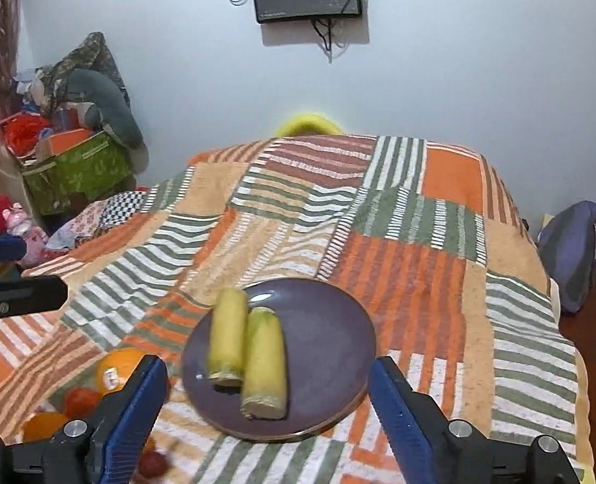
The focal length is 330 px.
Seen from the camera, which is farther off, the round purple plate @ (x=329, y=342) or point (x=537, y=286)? point (x=537, y=286)
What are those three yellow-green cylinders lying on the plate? There are only two yellow-green cylinders on the plate, not three.
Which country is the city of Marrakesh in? Morocco
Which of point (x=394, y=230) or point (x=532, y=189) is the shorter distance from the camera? point (x=394, y=230)
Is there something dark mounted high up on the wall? Yes, a dark device with dangling cables is mounted near the top of the wall.
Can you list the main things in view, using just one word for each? Plate, quilt, fruit, wall, gripper, cables
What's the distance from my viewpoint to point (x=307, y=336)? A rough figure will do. 33 cm
